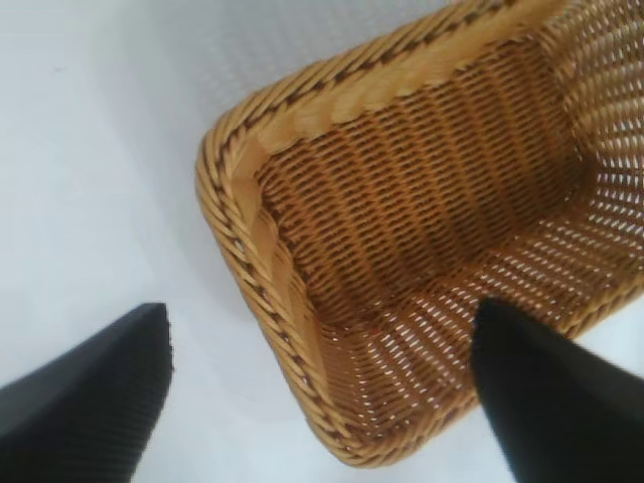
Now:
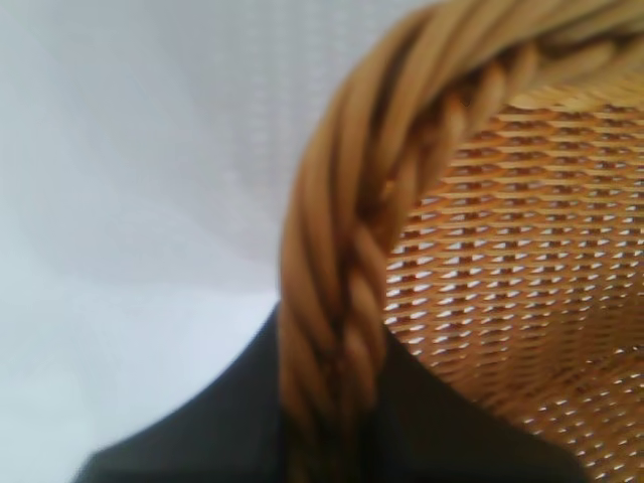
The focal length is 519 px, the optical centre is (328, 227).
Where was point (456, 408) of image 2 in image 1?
on the gripper
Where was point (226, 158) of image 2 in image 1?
hidden
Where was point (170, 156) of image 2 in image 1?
hidden
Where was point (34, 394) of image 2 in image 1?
[156, 283]
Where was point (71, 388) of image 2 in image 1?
[181, 282]
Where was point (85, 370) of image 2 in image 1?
[191, 268]
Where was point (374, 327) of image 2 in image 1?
on the gripper
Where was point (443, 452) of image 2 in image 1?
on the gripper
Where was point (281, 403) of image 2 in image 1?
on the gripper
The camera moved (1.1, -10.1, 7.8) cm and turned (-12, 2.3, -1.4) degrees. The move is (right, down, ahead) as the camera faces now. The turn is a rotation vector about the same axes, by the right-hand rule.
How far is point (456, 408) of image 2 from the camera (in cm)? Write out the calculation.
Same point in image 1: it moves with the camera, so can't triangulate
Depth by eye ≈ 7.3 cm
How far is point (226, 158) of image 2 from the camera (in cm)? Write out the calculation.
Same point in image 1: hidden, so can't triangulate
Depth by eye ≈ 21.2 cm
